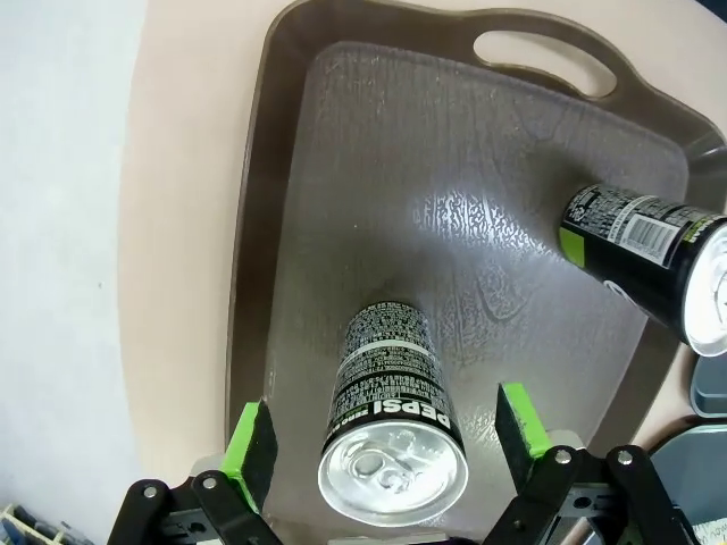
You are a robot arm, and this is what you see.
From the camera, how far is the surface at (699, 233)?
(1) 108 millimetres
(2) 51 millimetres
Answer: (1) 108 millimetres
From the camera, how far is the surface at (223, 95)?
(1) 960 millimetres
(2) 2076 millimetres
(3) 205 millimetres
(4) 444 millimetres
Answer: (3) 205 millimetres
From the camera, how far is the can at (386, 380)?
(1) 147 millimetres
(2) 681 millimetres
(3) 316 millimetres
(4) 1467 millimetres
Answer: (1) 147 millimetres
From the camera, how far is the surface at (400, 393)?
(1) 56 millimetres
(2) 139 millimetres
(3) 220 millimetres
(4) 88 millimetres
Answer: (2) 139 millimetres
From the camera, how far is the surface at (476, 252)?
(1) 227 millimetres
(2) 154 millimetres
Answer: (1) 227 millimetres
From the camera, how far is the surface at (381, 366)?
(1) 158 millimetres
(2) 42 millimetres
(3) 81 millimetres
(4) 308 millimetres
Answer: (1) 158 millimetres
